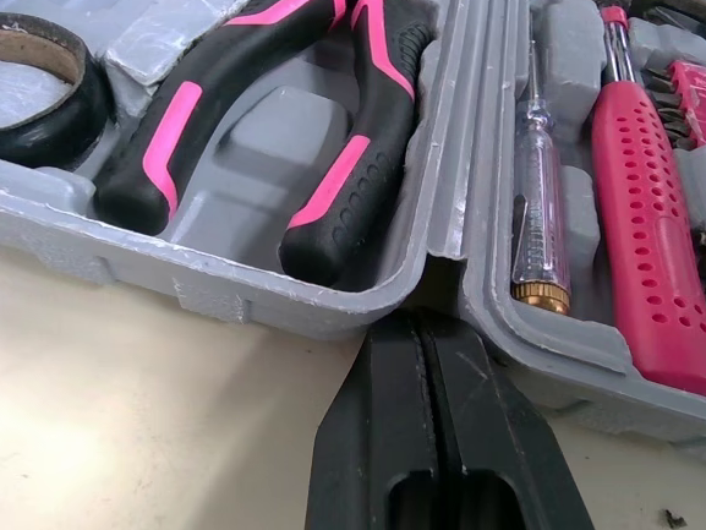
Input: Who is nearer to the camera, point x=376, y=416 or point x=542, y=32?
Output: Point x=376, y=416
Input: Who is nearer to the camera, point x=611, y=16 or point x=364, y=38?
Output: Point x=364, y=38
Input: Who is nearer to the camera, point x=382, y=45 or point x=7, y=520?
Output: Point x=7, y=520
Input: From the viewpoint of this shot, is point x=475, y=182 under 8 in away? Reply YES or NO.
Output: YES
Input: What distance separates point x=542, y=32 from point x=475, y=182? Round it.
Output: ~3 in
